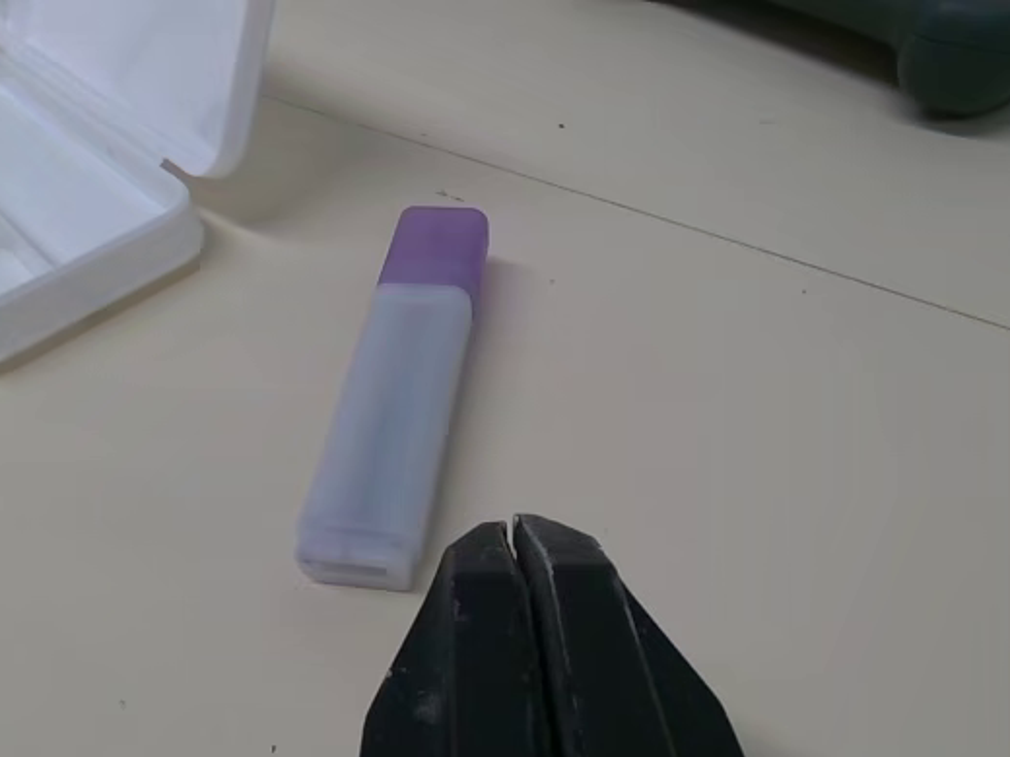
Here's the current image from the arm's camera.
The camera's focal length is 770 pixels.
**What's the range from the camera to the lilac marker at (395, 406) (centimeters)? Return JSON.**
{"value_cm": 17.5}

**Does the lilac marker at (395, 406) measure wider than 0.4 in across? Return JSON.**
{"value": true}

